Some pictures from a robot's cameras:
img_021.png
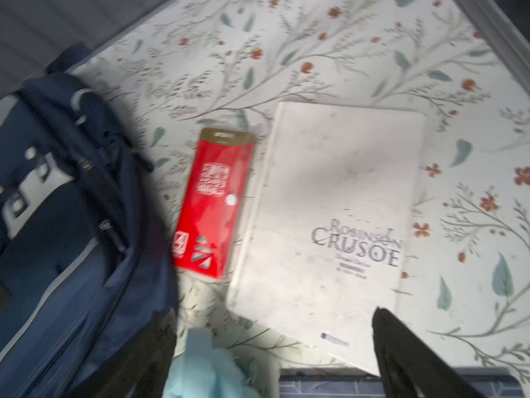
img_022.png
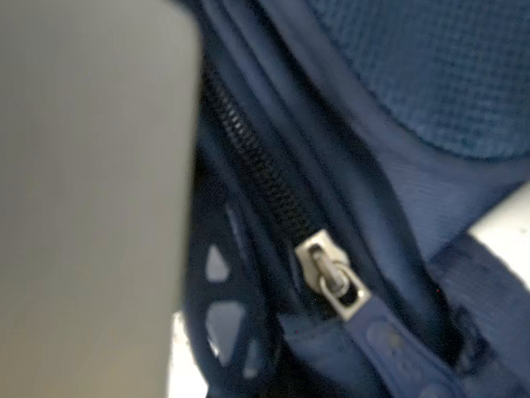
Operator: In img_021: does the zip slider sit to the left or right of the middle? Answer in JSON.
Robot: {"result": "left"}
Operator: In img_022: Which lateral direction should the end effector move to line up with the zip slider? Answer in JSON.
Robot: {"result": "right"}
